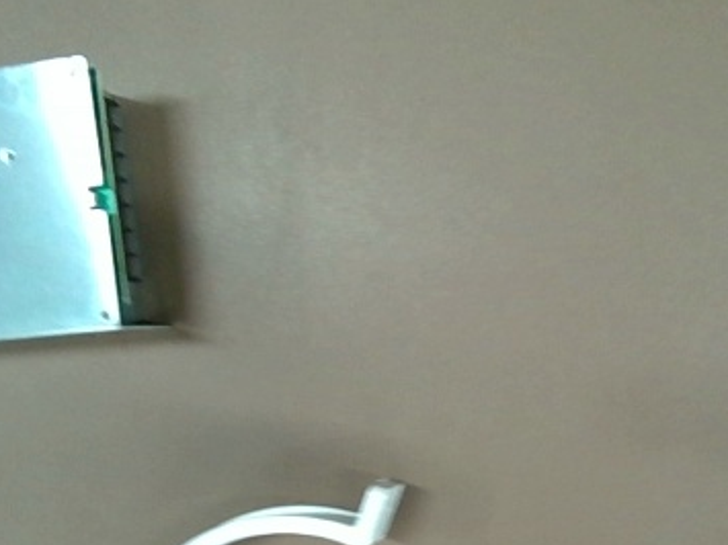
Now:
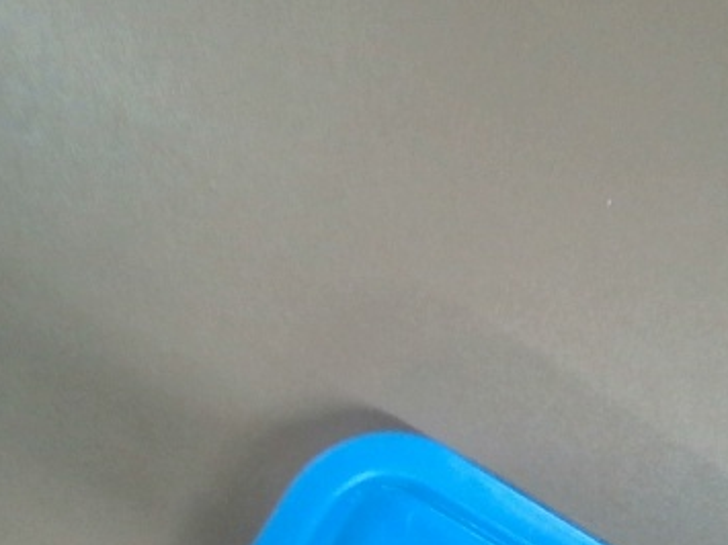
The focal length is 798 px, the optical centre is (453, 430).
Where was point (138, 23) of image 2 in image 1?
[690, 286]
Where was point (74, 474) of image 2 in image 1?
out of view
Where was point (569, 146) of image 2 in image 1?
out of view
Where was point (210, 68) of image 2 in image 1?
out of view
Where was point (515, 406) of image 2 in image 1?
out of view
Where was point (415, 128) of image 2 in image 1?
out of view
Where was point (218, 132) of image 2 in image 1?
out of view
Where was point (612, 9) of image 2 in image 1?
out of view
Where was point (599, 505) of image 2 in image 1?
out of view
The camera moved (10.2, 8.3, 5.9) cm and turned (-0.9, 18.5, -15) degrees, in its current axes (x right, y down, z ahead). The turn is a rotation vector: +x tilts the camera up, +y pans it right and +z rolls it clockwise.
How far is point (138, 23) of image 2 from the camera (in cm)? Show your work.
Same point in image 1: (690, 286)
Lens distortion: small
Corrected for the turn = (690, 286) rotated by (0.9, -18.5, 15) degrees = (458, 311)
Parallax in x = 458 - 138 = 320 px
Pixels from centre = 458 - 453 = 5 px
Depth = (focal length · move right - pixels from centre · move ahead) / parallax = (798 · 10.2 - 5 · 5.9) / 320 = (8139.6 - 29.5) / 320 = 8110.1 / 320 = 25.3 cm
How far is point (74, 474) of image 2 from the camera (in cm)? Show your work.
Same point in image 1: out of view, so can't triangulate
Depth ≈ 26.9 cm
